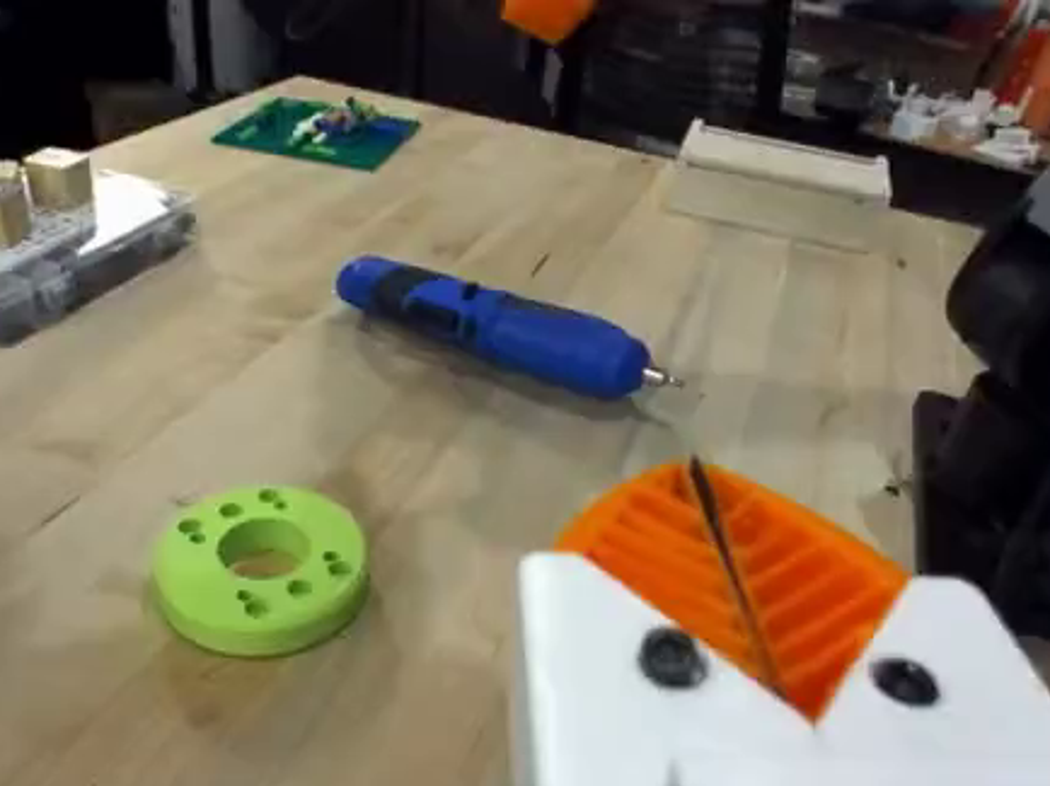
Q1. Quick check: width of the screwdriver? Tell me briefly.
A1. Best guess: 1.7 inches.

Q2. Looking at this photo, what's the depth of the screwdriver? Tell me briefly.
A2. The depth is 20.8 inches.

Q3. How far does the screwdriver extend at its longest? Tell me briefly.
A3. Around 8.9 inches long.

